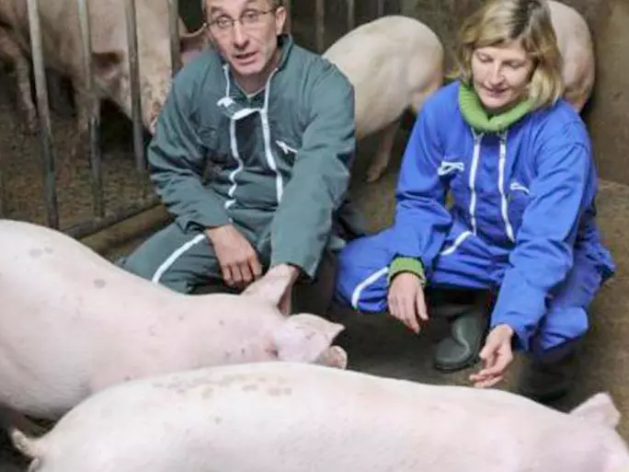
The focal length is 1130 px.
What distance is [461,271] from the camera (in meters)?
2.65

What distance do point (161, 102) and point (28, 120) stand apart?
0.95 metres

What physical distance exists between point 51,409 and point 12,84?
2784 millimetres

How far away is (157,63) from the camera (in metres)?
3.71

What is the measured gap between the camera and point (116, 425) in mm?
1583

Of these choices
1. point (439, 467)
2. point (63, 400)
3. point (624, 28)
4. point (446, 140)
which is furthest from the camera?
point (624, 28)

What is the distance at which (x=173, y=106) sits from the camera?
2.73 meters

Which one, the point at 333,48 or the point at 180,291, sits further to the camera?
the point at 333,48

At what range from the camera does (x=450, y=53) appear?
13.9ft

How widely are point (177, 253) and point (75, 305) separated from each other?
2.00 feet

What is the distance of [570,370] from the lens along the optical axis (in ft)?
8.65

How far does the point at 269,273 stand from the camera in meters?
2.24

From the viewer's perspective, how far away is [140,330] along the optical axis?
202 cm

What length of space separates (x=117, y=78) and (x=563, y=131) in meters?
1.87

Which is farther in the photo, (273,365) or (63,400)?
(63,400)

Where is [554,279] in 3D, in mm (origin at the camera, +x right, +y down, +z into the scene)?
(488, 88, 2282)

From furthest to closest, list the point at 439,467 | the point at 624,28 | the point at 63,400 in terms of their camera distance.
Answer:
the point at 624,28
the point at 63,400
the point at 439,467

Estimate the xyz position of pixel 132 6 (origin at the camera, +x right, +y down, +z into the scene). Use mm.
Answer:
(-532, -671, 3304)

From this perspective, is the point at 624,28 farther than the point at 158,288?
Yes

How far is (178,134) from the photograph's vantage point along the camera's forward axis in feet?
8.97

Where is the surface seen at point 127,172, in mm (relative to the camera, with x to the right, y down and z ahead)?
(-661, -224, 3983)

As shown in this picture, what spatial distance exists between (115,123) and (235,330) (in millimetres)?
2551

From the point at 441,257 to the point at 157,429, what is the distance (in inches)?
47.9
